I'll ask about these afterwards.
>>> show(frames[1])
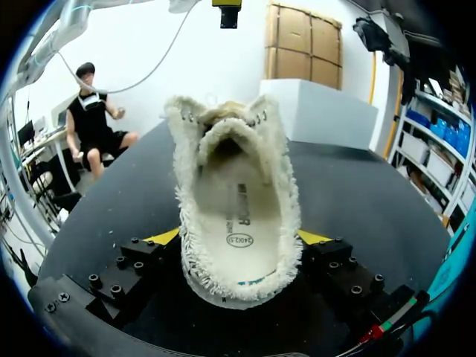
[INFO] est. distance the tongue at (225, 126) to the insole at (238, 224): 7.1 cm.
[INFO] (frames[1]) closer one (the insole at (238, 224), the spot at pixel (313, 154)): The insole at (238, 224).
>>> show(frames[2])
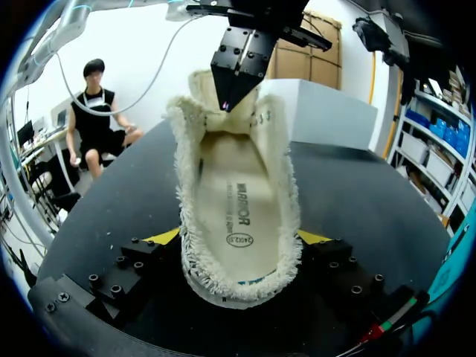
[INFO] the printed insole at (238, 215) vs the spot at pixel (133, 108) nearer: The printed insole at (238, 215).
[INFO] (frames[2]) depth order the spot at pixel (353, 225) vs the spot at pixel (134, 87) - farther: The spot at pixel (134, 87).
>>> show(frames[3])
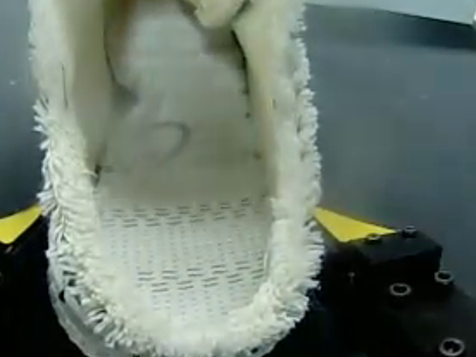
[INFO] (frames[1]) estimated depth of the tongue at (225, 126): 11.3 cm.
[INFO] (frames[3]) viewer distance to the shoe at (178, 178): 12.4 cm.
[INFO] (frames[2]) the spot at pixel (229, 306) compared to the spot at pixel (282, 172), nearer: The spot at pixel (229, 306).
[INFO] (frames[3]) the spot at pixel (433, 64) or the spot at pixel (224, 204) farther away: The spot at pixel (433, 64).
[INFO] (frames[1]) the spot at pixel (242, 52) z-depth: 111.8 cm.
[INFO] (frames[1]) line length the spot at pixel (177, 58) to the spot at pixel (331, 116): 149.5 cm.
